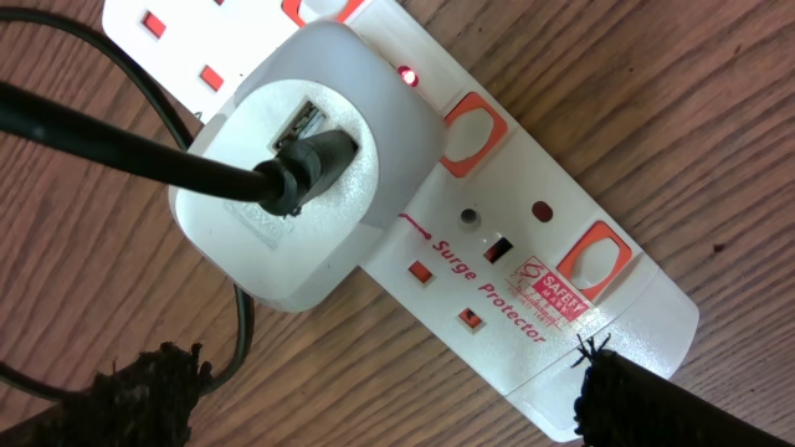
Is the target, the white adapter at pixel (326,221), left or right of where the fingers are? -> left
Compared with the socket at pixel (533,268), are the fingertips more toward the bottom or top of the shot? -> bottom
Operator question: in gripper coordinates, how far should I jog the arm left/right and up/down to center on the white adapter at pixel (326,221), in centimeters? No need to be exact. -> left 1 cm, up 3 cm
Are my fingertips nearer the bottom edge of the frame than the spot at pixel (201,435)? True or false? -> false
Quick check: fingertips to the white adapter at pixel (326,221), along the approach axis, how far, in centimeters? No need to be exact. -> approx. 1 cm
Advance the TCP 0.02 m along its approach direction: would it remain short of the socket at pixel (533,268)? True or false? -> true
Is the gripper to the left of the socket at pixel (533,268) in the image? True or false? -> true
